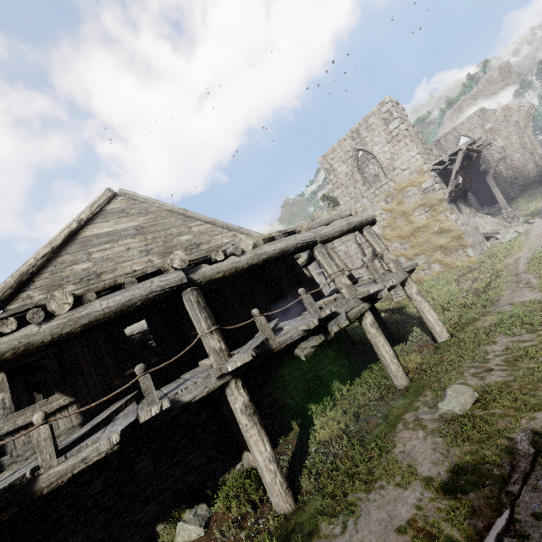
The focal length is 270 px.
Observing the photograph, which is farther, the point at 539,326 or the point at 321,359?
the point at 321,359

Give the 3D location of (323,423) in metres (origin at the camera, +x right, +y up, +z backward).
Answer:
(1.38, -3.99, -7.07)

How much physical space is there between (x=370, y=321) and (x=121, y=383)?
6690 millimetres

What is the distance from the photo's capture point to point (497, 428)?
14.0 feet

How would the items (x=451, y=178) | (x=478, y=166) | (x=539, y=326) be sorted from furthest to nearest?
(x=478, y=166) > (x=451, y=178) > (x=539, y=326)

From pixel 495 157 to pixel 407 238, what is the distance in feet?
81.2

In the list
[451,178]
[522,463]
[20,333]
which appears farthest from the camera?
[451,178]

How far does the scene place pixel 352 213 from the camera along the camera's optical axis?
9.60 m

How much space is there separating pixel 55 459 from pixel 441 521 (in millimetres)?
5467

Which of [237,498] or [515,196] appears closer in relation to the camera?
[237,498]

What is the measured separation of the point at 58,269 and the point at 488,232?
907 inches

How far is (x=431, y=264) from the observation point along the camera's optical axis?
17.2 meters

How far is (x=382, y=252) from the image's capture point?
9.22m

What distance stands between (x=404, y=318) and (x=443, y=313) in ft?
6.81

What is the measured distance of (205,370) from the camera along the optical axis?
19.6ft

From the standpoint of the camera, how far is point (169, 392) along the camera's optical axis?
5.32m

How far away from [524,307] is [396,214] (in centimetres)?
1109

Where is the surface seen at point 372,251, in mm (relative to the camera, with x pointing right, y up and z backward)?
(7387, 1391, -19781)

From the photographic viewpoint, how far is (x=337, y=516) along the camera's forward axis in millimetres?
4219

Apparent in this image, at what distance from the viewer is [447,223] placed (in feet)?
52.5

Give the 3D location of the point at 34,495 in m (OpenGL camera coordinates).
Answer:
(-3.32, -3.15, -3.80)

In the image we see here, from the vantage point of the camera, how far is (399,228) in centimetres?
1800

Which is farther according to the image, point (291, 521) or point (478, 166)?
point (478, 166)
